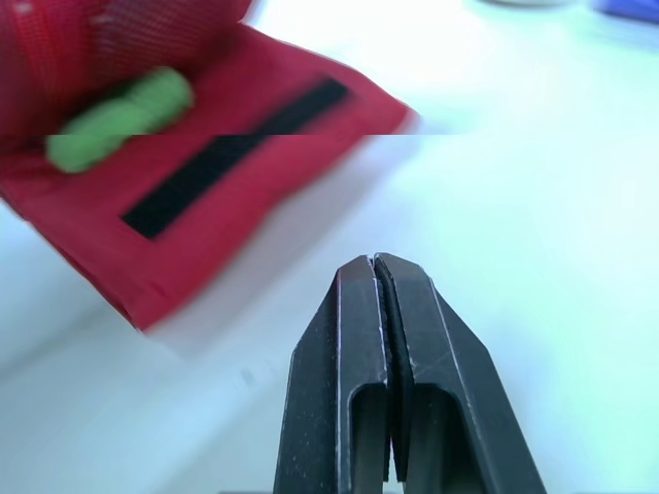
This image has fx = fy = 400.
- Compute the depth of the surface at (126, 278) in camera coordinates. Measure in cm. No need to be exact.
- 15cm.
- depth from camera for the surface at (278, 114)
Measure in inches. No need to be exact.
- 7in.
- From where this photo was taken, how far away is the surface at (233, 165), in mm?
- 170mm.
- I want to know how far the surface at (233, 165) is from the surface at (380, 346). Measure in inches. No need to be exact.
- 5in.
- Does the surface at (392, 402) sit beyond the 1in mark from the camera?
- Yep.
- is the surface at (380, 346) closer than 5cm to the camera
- Nope.
